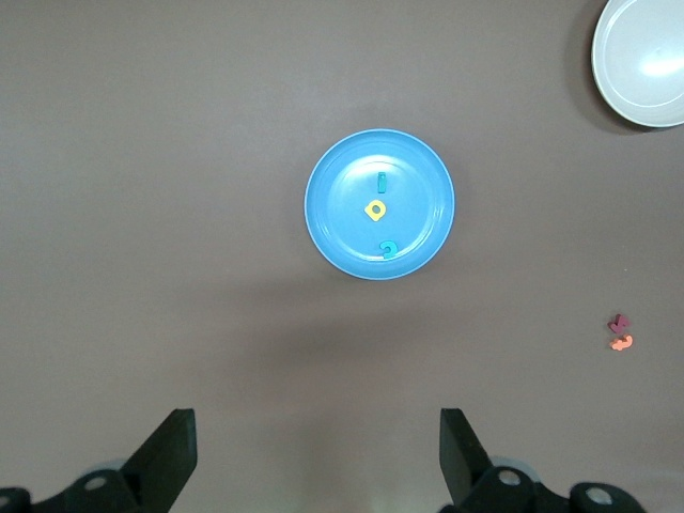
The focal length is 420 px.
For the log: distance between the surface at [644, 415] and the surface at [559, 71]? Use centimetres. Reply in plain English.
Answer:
The distance from the surface at [644, 415] to the surface at [559, 71] is 53 cm.
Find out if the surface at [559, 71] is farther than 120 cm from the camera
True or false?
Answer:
False.
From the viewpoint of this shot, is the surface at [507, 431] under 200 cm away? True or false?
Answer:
True.
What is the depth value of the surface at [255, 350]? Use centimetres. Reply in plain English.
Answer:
The distance between the lens and the surface at [255, 350] is 60 cm.
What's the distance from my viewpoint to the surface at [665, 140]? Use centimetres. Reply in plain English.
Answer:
The photo places the surface at [665, 140] at a depth of 56 cm.
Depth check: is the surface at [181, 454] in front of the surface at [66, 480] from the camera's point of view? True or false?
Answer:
True.
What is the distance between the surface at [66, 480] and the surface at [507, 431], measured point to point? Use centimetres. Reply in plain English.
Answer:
The distance of the surface at [66, 480] from the surface at [507, 431] is about 67 cm.
